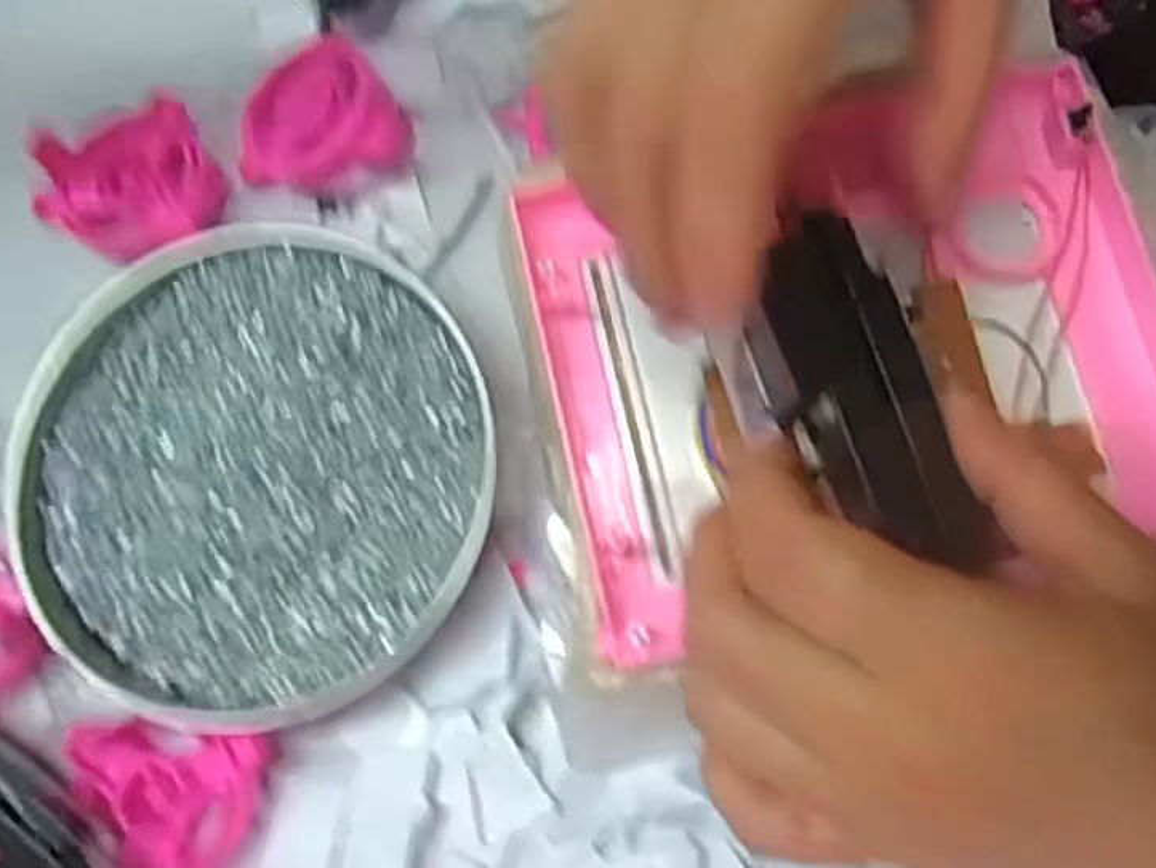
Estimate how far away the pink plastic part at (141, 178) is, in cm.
31.0
